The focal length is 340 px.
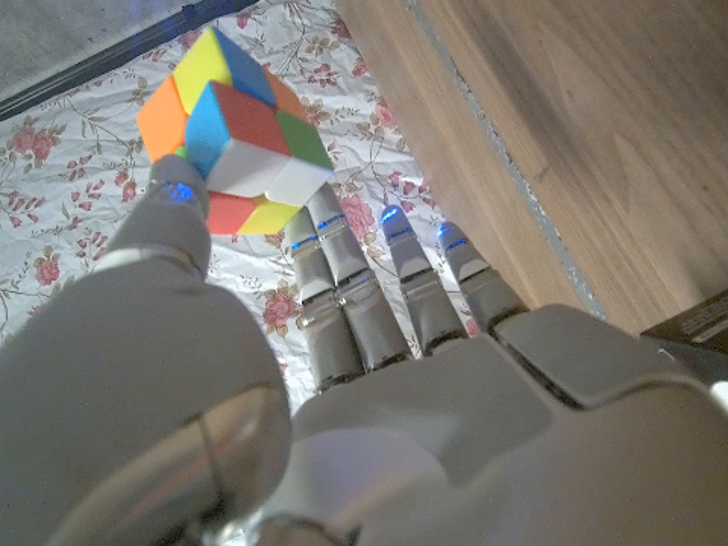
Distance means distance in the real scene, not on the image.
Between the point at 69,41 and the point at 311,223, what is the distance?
2.979ft

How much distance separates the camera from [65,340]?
0.05 metres

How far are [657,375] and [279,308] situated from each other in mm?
527

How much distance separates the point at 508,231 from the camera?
32.2 centimetres

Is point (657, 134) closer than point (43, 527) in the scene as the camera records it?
No

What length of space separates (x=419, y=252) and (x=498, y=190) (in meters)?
0.20

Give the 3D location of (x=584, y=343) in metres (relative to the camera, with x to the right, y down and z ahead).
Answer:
(0.047, 0.014, 0.069)

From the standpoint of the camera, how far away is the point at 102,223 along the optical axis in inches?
25.13

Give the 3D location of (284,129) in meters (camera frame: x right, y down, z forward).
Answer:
(-0.031, -0.051, 0.136)

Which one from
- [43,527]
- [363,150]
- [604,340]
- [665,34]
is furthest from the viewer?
[363,150]

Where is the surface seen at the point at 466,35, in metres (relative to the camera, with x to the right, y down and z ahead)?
(0.076, -0.161, 0.250)

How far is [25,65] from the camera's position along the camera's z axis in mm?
742

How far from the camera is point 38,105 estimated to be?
74.4 centimetres

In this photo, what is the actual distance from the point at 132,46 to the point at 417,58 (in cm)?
69.2

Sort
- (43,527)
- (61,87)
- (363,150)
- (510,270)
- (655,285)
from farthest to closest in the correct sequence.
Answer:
1. (61,87)
2. (363,150)
3. (510,270)
4. (655,285)
5. (43,527)

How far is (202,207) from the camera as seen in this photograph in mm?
110

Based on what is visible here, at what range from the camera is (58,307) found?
0.05 meters

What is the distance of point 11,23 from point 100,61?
127 millimetres

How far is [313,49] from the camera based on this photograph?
2.144ft

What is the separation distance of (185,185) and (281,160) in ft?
0.12

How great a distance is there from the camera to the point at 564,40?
16.4 centimetres

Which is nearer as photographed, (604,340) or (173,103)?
(604,340)
